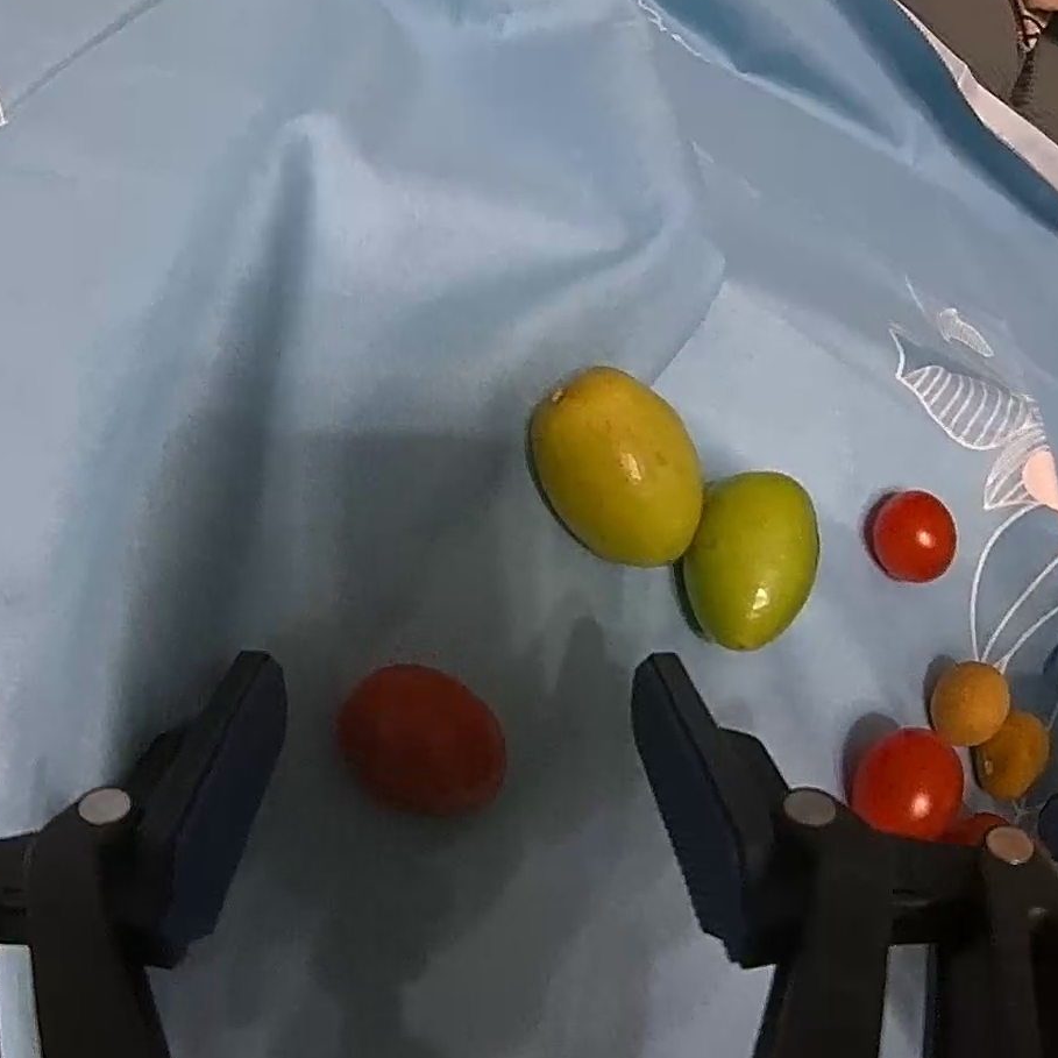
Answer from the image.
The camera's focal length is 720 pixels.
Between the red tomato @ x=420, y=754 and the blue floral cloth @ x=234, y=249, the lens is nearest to the red tomato.
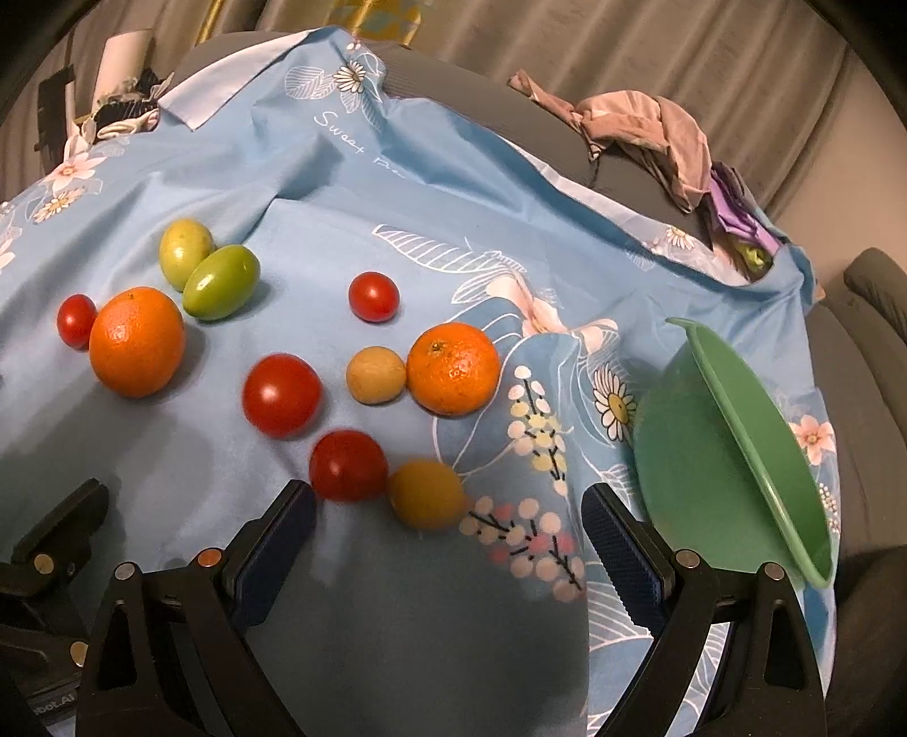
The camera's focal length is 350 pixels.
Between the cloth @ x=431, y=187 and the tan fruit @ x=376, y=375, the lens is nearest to the tan fruit.
